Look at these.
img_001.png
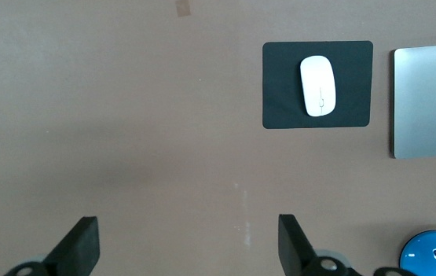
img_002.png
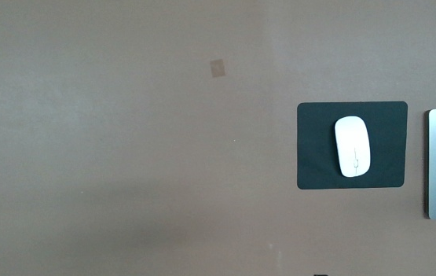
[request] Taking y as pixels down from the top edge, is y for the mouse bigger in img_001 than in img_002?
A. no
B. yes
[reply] A. no
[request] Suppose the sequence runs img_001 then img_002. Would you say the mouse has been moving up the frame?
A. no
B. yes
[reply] A. no
